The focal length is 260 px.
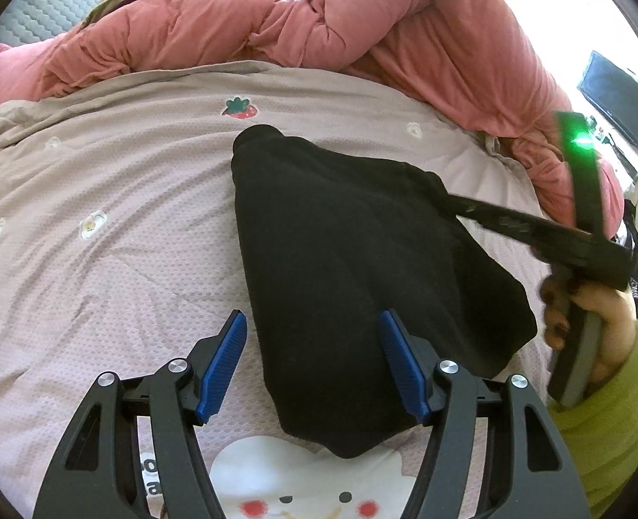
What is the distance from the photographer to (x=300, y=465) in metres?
0.112

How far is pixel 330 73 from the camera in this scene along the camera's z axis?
36.9 centimetres

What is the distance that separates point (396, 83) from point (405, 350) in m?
0.538

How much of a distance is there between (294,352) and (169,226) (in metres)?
0.155

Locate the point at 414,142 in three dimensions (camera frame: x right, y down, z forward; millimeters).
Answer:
(152, -183, 362)

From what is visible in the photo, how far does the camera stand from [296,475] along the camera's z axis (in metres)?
0.108

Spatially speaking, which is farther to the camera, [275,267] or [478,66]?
[478,66]

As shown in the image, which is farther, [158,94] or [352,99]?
[352,99]

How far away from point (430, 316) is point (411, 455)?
0.309 ft

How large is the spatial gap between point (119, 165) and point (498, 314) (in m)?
0.367

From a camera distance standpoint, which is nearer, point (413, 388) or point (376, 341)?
point (413, 388)

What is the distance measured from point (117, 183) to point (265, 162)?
0.542ft

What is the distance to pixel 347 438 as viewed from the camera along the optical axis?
0.096 metres

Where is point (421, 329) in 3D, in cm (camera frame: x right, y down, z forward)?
(5.1, 3.5, 12.1)

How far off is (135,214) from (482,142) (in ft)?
2.063

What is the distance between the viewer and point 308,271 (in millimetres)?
131

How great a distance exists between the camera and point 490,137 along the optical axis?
42.6cm

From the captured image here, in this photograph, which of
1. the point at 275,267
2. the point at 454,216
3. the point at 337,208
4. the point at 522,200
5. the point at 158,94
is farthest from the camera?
the point at 522,200

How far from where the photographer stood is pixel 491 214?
0.147 metres

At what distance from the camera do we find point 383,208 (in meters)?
0.174

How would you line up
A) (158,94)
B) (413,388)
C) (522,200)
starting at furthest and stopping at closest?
(522,200) > (158,94) > (413,388)

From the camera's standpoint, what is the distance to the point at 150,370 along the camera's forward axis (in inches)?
4.95

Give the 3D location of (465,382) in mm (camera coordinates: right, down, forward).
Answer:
(46, 39, 66)
